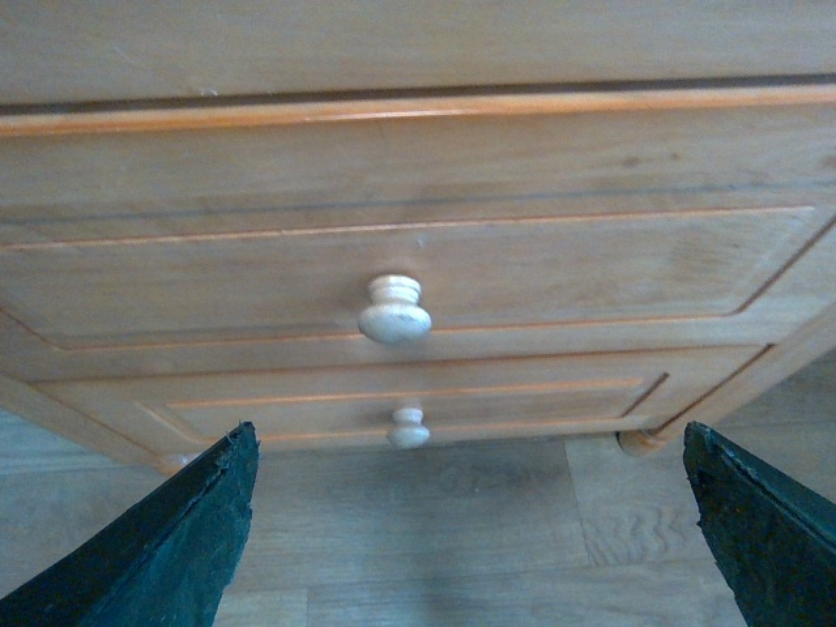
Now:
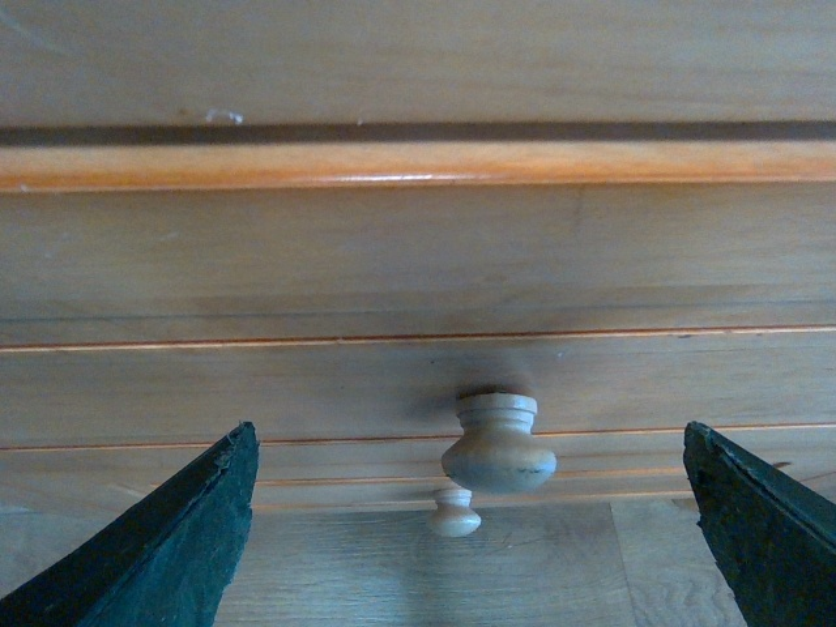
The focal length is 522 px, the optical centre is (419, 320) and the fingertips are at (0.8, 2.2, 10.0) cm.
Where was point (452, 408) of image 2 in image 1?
[365, 289]
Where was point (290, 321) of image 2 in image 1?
[252, 216]
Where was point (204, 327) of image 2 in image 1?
[203, 222]
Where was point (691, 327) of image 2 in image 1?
[492, 217]
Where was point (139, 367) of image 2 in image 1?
[164, 257]
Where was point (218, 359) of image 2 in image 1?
[213, 247]
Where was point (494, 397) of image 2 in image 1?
[389, 278]
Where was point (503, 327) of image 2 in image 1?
[377, 218]
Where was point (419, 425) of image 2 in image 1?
[353, 314]
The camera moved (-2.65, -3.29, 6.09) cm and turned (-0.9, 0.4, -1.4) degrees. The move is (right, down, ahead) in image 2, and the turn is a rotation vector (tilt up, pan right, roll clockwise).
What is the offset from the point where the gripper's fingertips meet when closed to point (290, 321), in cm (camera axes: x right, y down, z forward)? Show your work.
Match in image 1: (252, 216)
Lens distortion: small
With the camera's turn undone = (252, 216) rotated by (0.9, -0.4, 1.4) degrees = (250, 203)
Disparity in y = 203 − 321 = -118 px
Pixels from centre = 203 − 320 = -117 px
Depth = (focal length × move down − pixels from centre × move ahead) / disparity = (522 × (-3.29) − (-117) × 6.09) / (-118) = (-1717.38 − (-712.53)) / (-118) = -1004.85 / (-118) = 8.5 cm
Right of the camera = (x − centre x) × depth / focal length = (290 − 419) × 8.5 / 522 = -2.1 cm
Down from the camera = (y − centre y) × depth / focal length = (321 − 320) × 8.5 / 522 = 0.0 cm
From the fingertips = (right, down, depth) − fingertips = (-2.1, 0.0, 8.5) − (0.8, 2.2, 10.0) = (-2.9, -2.2, -1.5) cm
If I closed now, would that point be between the fingertips? no
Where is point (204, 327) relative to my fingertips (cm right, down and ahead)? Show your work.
Match in image 1: (203, 222)
Lens distortion: small
With the camera's turn undone = (203, 222) rotated by (0.9, -0.4, 1.4) degrees = (201, 208)
Disparity in y = 208 − 327 = -119 px
Pixels from centre = 208 − 320 = -112 px
Depth = (focal length × move down − pixels from centre × move ahead) / disparity = (522 × (-3.29) − (-112) × 6.09) / (-119) = (-1717.38 − (-682.08)) / (-119) = -1035.3 / (-119) = 8.7 cm
Right of the camera = (x − centre x) × depth / focal length = (204 − 419) × 8.7 / 522 = -3.6 cm
Down from the camera = (y − centre y) × depth / focal length = (327 − 320) × 8.7 / 522 = 0.1 cm
From the fingertips = (right, down, depth) − fingertips = (-3.6, 0.1, 8.7) − (0.8, 2.2, 10.0) = (-4.4, -2.1, -1.3) cm
If I closed now, would that point be between the fingertips? no
